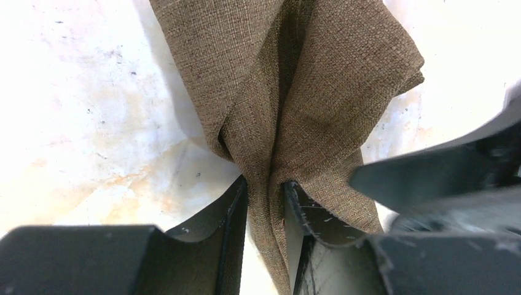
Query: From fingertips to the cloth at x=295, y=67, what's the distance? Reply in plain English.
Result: Right now, the cloth is 0.06 m from the gripper tips.
